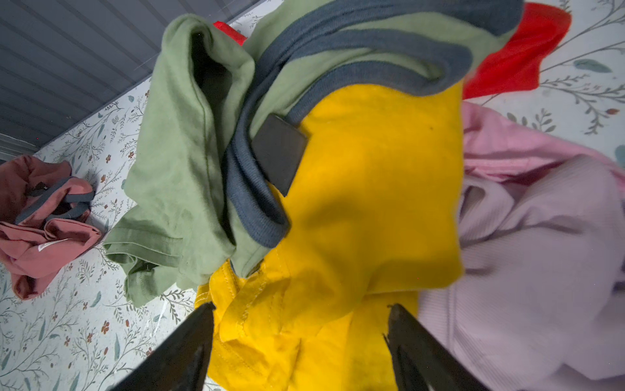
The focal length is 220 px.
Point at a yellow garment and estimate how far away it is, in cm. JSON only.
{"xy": [368, 247], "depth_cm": 11.0}
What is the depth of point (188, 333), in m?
0.07
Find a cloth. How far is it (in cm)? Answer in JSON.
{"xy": [48, 237], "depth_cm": 34.2}
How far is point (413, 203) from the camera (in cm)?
10.5
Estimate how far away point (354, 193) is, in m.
0.11
